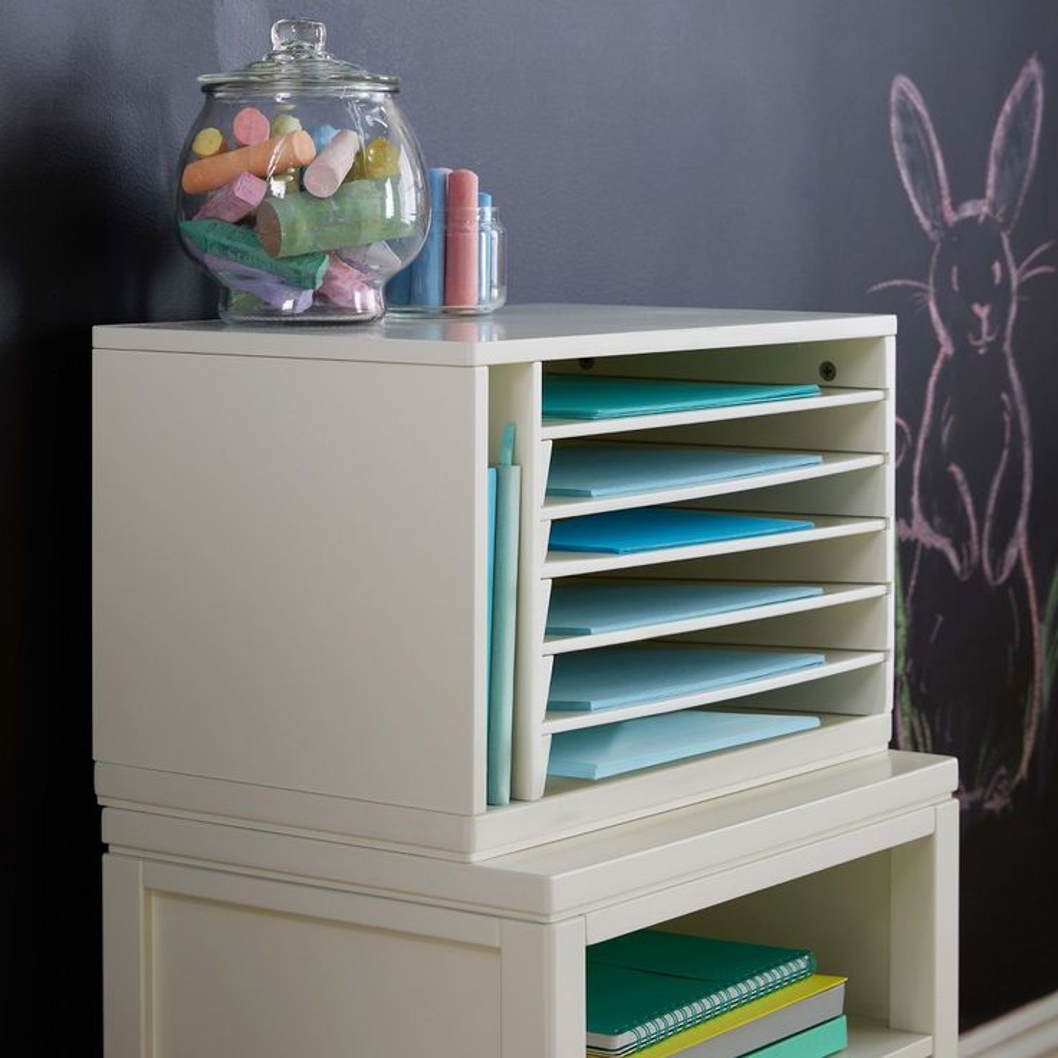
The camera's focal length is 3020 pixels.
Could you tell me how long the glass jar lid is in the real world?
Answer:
~0.14 meters
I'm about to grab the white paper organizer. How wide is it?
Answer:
~0.37 meters
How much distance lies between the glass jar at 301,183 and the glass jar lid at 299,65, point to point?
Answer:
~0.10 meters
